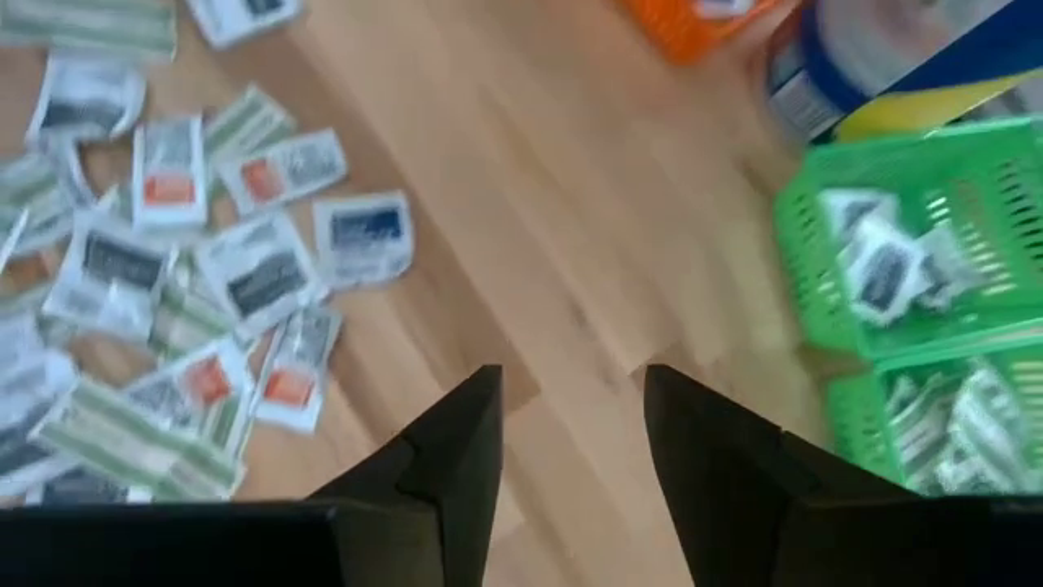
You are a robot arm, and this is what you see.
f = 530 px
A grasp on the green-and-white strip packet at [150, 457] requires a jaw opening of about 3.1 cm.
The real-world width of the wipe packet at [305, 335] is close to 3.0 cm.
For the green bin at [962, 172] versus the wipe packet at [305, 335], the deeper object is the green bin.
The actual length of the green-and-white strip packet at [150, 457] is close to 9.2 cm.
